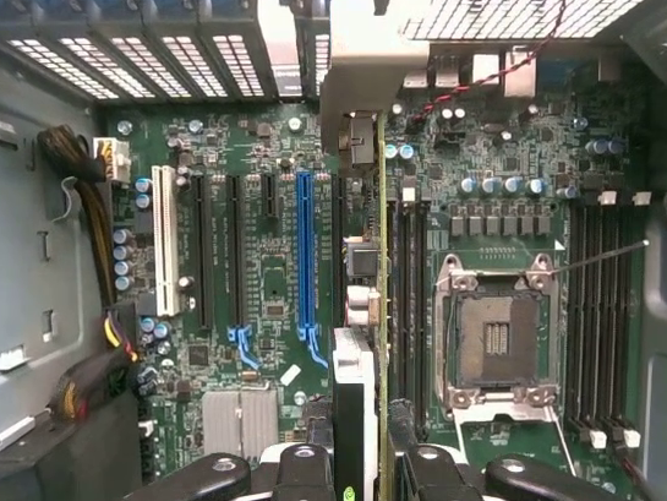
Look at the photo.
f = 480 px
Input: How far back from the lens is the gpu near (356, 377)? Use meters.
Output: About 0.125 meters.
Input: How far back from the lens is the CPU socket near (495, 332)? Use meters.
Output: About 0.293 meters.
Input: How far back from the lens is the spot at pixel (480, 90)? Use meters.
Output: About 0.274 meters.
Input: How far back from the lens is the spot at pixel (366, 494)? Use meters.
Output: About 0.118 meters.
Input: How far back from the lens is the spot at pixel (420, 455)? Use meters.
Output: About 0.107 meters.
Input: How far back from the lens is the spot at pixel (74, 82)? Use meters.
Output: About 0.241 meters.
